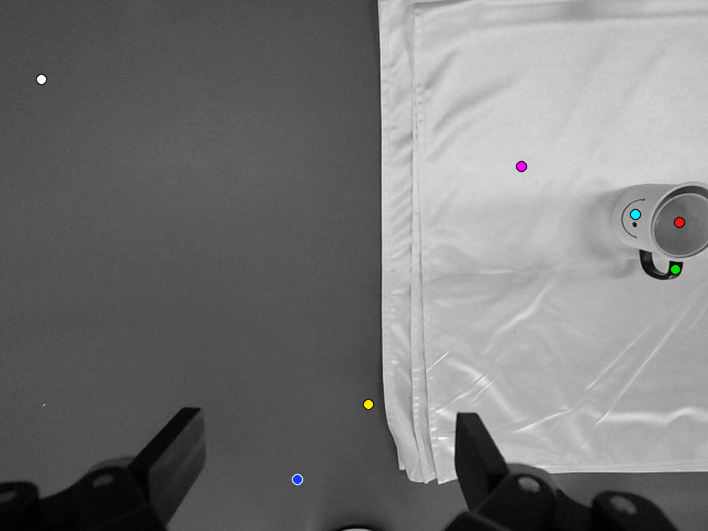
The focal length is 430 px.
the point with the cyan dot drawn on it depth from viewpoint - 543 millimeters
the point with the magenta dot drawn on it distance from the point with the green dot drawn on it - 260 millimeters
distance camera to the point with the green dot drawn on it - 587 millimeters
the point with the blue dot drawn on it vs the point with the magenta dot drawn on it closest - the point with the magenta dot drawn on it
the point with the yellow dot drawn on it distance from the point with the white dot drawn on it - 616 millimeters
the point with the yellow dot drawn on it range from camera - 643 millimeters
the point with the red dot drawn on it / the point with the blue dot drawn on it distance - 638 millimeters
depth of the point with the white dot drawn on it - 537 millimeters
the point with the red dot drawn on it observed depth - 512 millimeters
